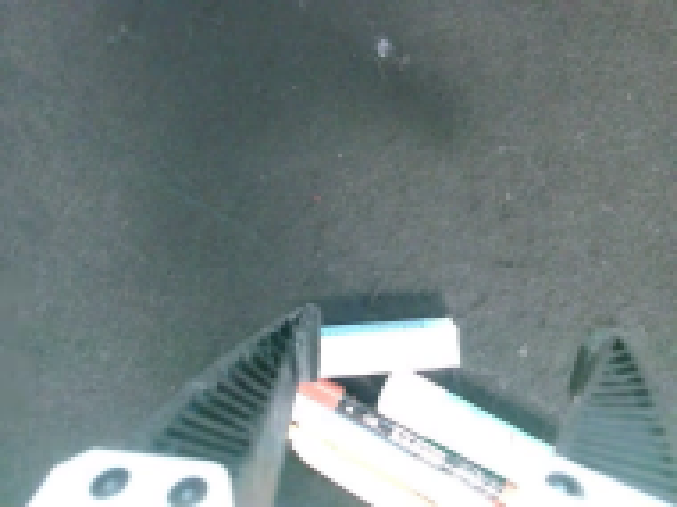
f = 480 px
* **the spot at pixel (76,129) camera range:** 0.19 m
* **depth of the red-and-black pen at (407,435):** 0.19 m
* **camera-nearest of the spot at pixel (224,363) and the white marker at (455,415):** the spot at pixel (224,363)
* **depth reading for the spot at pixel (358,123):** 0.19 m
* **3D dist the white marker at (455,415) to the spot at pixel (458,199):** 0.09 m
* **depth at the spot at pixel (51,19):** 0.19 m
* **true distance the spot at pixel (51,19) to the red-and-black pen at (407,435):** 0.22 m
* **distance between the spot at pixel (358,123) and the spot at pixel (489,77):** 0.05 m
